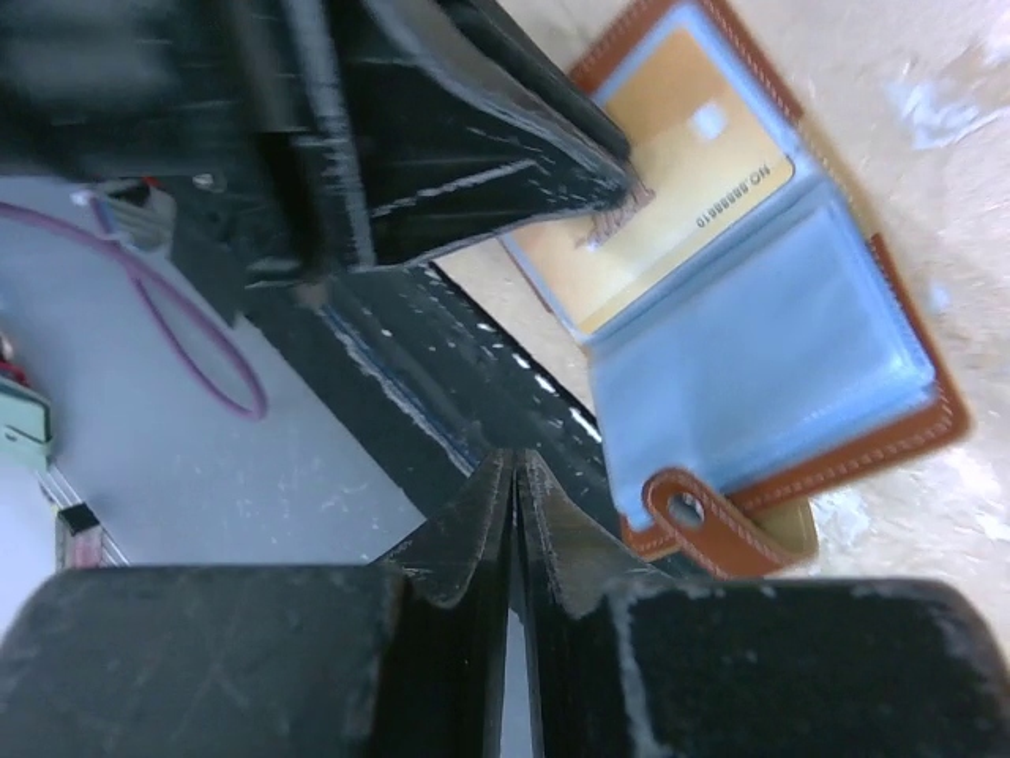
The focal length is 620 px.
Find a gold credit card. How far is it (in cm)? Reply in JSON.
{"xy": [706, 158], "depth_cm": 18.2}
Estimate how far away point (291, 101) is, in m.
0.116
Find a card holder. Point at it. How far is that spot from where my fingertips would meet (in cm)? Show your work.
Where the fingertips would meet: at (511, 463), depth ≈ 14.9 cm
Card holder: at (766, 367), depth ≈ 16.3 cm
Ahead = object depth - fingertip depth = 16.3 - 14.9 = 1.4 cm
Right of the fingertips ≈ 6.7 cm
Down from the fingertips ≈ -2.4 cm
Total distance = √(ahead² + right² + down²) = √(1.4² + 6.7² + (-2.4)²) = 7.3 cm
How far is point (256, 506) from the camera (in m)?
0.411
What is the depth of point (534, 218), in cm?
17.8
